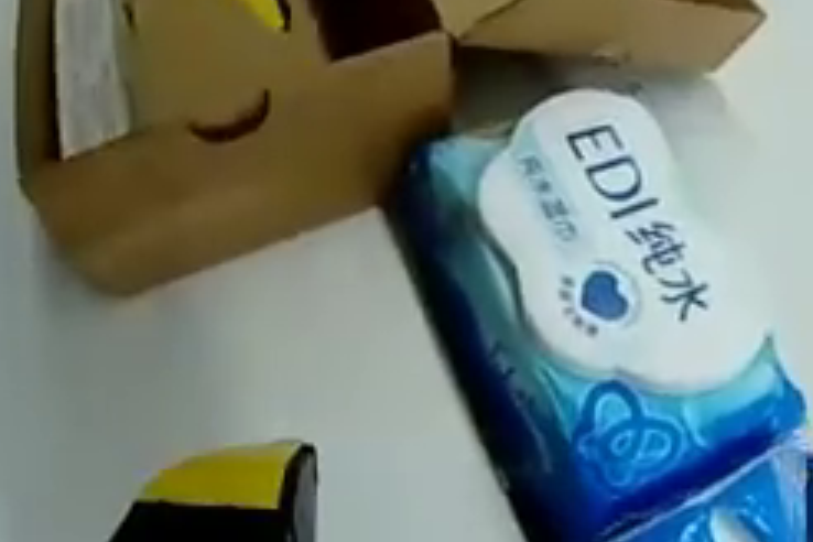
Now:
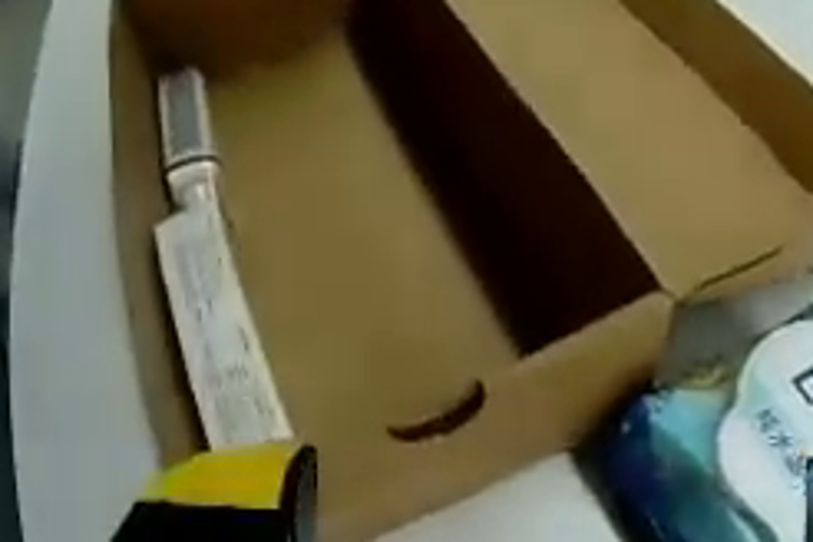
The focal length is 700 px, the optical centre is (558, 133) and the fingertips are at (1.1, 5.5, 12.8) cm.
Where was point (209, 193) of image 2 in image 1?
out of view
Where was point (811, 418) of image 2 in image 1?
[577, 172]
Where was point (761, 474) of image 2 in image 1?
[516, 214]
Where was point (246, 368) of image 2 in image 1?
[102, 87]
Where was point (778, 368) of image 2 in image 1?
[555, 123]
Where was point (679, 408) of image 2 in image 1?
[459, 152]
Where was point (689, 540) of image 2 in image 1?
[457, 281]
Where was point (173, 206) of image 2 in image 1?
out of view
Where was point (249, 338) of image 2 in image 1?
[110, 69]
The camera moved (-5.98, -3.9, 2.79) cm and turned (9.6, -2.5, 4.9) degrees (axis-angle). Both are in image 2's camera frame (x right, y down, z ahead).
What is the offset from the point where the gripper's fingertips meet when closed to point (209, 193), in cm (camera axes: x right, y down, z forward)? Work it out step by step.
Match in image 1: out of view, so can't triangulate
Depth by eye ~ 30.0 cm
Right of the camera ~ -16.4 cm
Down from the camera ~ 2.8 cm
From the fingertips = (right, down, depth) - fingertips = (-16.4, 2.8, 30.0) - (1.1, 5.5, 12.8) = (-17.5, -2.7, 17.2) cm
Between the fingers? no
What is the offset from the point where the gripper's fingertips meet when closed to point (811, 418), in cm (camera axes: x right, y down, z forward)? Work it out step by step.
Match in image 1: (577, 172)
Lens distortion: too large to triangulate
Depth by eye ~ 19.5 cm
Right of the camera ~ 7.9 cm
Down from the camera ~ 8.9 cm
From the fingertips = (right, down, depth) - fingertips = (7.9, 8.9, 19.5) - (1.1, 5.5, 12.8) = (6.8, 3.4, 6.7) cm
Between the fingers? no
